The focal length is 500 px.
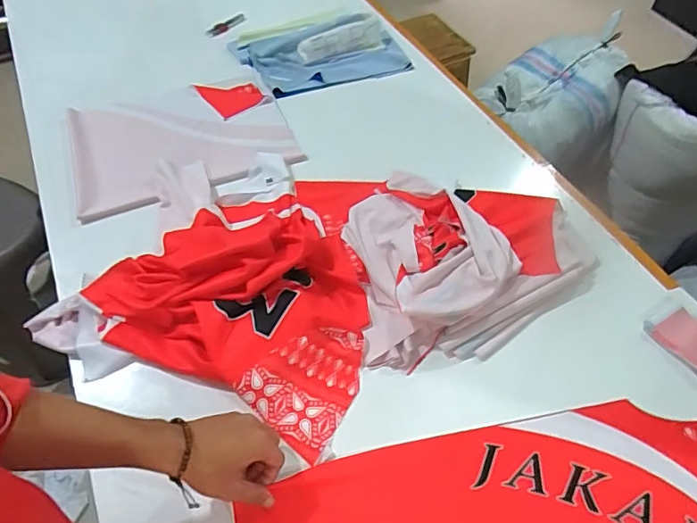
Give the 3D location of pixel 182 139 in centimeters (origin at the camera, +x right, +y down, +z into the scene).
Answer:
(-30.0, -22.0, 91.2)

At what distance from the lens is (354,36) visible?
1007mm

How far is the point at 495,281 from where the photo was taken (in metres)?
0.646

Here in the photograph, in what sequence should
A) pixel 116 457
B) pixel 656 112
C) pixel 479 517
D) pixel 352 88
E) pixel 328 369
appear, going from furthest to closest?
pixel 656 112, pixel 352 88, pixel 328 369, pixel 479 517, pixel 116 457

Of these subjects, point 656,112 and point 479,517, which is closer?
point 479,517

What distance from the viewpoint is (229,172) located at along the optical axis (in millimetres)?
857

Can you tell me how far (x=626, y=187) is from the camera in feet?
4.055

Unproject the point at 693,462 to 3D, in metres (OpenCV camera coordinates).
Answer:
(0.387, 0.226, 0.565)

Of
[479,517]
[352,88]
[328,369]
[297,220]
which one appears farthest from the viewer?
[352,88]

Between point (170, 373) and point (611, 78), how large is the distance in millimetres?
1211

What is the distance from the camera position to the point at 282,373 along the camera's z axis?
2.011 feet

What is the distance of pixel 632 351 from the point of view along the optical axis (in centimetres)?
64.5

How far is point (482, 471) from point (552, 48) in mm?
1118

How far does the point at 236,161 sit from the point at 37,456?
557 millimetres

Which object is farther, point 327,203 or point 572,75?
point 572,75

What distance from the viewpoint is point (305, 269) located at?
68.0 cm

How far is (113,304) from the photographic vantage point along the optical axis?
2.170ft

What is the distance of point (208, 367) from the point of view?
2.004 feet

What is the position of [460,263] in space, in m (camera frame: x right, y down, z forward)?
(0.147, 0.003, 0.664)

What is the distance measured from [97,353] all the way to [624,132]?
1204 millimetres

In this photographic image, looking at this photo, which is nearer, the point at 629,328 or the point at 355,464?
the point at 355,464

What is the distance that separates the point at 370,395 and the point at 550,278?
0.959 ft

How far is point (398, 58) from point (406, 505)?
2.641ft
